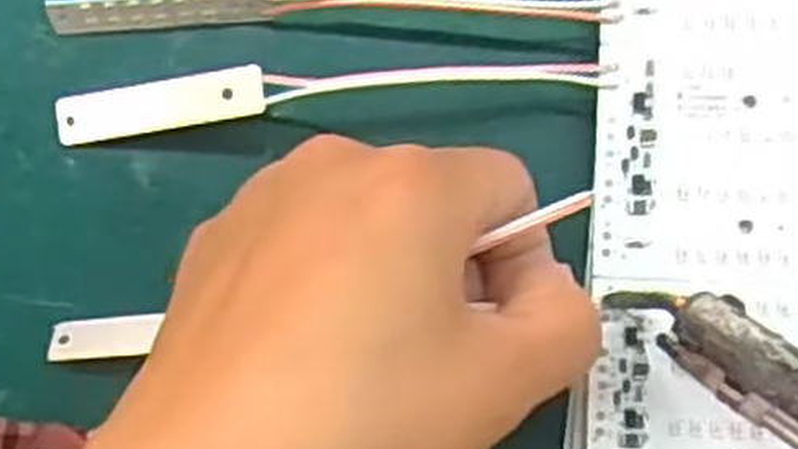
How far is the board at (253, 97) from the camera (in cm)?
28.3
